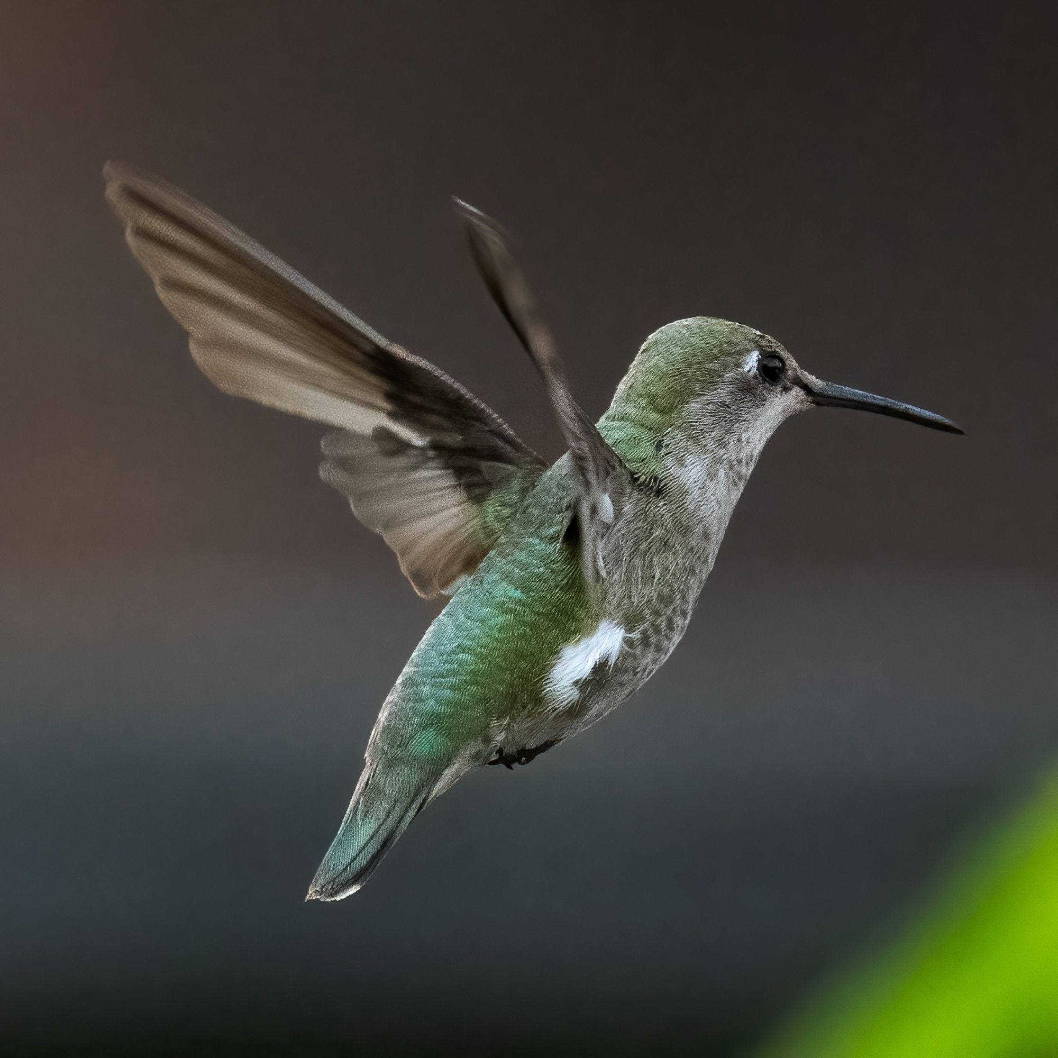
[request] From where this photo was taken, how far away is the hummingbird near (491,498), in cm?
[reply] 18.1 cm.
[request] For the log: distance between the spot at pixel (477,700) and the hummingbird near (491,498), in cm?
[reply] Close to 2.1 cm.
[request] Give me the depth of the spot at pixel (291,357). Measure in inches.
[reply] About 6.6 in from the camera.
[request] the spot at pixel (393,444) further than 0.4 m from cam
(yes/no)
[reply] no
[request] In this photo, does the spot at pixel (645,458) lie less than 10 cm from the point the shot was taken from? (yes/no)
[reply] no
